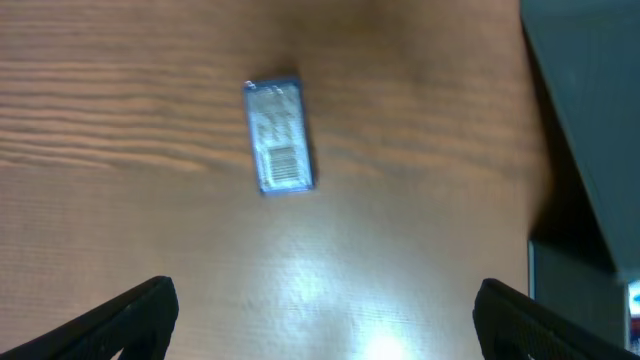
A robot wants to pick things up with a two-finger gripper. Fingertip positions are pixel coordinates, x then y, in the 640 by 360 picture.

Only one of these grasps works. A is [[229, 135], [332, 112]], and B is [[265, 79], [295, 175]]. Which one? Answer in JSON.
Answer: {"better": "A", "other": "finger_hits_object"}

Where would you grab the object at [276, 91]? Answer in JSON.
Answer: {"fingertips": [[242, 144], [322, 132]]}

